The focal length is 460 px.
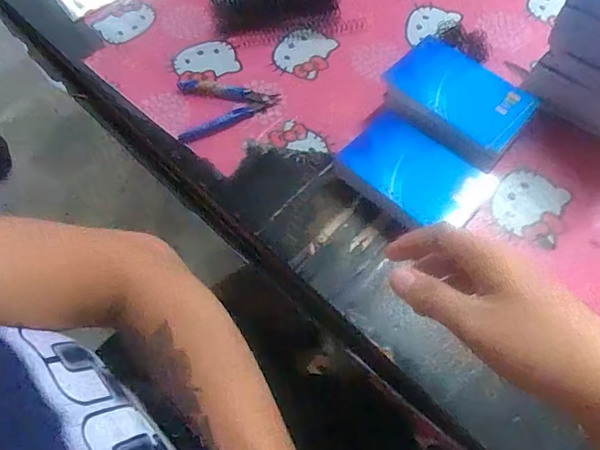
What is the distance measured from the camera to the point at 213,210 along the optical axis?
1.667 ft

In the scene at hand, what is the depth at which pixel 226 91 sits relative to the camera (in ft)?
1.794

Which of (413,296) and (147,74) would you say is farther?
(147,74)

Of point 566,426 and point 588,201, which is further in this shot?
point 588,201

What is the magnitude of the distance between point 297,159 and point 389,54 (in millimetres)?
194

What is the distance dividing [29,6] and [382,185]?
0.592 meters

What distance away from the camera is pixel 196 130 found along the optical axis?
1.744 ft

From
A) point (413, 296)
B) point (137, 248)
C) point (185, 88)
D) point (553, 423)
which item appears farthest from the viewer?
point (185, 88)

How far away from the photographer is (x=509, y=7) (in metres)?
0.592

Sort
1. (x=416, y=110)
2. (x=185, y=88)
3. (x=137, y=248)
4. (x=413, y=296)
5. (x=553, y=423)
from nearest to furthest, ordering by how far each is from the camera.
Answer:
(x=413, y=296) → (x=137, y=248) → (x=553, y=423) → (x=416, y=110) → (x=185, y=88)

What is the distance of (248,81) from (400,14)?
0.724 ft

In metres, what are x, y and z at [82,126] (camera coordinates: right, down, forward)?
(-0.762, -0.348, 1.607)

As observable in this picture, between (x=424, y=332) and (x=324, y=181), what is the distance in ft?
0.602

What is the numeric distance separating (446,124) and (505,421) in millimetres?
266

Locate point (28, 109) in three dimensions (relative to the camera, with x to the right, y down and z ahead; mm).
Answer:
(-979, -419, 1649)

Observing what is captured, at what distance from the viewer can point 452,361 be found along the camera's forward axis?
413 mm

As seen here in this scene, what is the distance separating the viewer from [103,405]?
0.266 m

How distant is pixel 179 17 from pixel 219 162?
0.818ft

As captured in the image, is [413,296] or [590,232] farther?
[590,232]

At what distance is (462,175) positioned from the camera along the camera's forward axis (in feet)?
1.488

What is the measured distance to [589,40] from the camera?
0.432 metres

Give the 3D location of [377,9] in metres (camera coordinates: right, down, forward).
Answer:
(0.103, -0.287, 0.602)

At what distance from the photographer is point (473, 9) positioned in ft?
1.937
